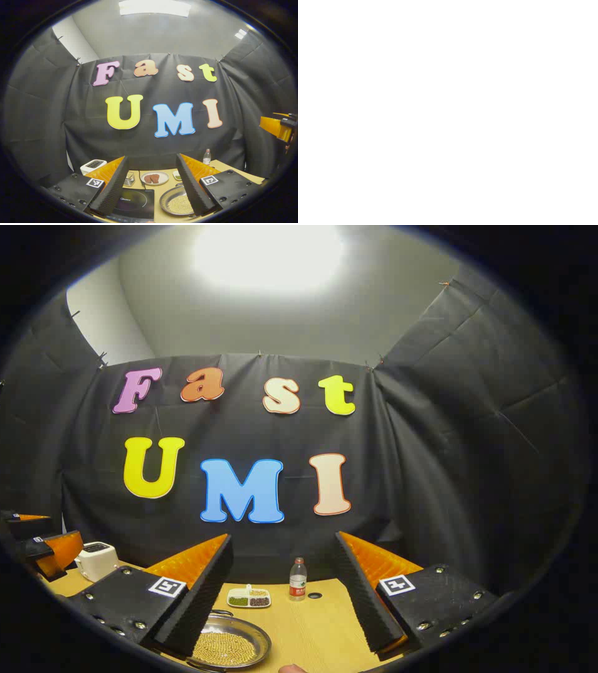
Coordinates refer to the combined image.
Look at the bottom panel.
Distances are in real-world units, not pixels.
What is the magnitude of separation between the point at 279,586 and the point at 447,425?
98.2 centimetres

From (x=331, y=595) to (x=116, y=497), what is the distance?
105.1cm

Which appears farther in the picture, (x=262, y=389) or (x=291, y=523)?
(x=262, y=389)

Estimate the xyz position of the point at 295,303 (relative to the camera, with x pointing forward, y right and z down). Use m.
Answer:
(1.514, 0.013, -1.678)

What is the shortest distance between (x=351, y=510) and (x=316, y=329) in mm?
2111

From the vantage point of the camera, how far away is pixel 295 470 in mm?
820

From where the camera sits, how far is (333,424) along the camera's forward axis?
36.19 inches

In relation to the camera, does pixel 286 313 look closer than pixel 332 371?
No

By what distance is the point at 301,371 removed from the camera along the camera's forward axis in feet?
3.29

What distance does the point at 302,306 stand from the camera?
1.54 metres

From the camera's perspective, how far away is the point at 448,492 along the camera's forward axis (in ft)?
1.79

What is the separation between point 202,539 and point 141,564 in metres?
0.41

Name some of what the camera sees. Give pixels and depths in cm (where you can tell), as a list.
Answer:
- pot [230, 648]
- toaster [96, 559]
- bottle [297, 580]: 54.7 cm
- divided dish [248, 597]: 52.0 cm

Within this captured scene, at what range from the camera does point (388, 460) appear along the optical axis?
835mm

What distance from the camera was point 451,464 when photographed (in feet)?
1.83

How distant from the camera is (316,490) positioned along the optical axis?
2.656 feet

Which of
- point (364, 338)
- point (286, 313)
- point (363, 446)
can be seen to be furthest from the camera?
point (364, 338)

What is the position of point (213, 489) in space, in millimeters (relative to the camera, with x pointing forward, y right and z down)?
(736, -344, 184)
